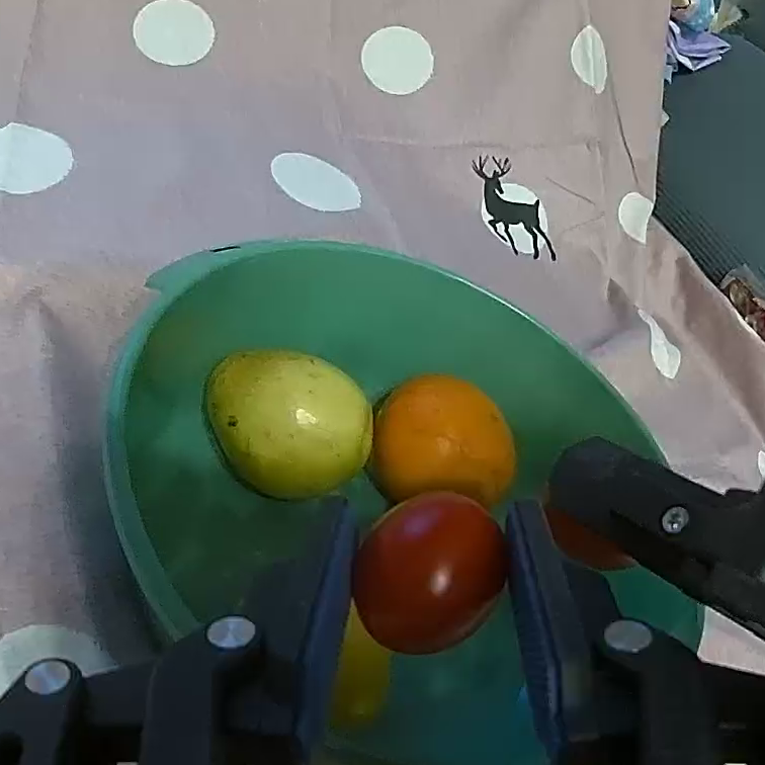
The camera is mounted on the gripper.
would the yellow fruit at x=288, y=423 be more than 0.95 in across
Yes
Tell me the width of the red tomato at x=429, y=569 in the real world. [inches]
1.1 in
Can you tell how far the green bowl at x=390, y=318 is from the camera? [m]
0.256 m
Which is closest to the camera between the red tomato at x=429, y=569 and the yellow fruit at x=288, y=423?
The red tomato
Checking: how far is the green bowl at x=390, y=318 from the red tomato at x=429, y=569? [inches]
6.3 in
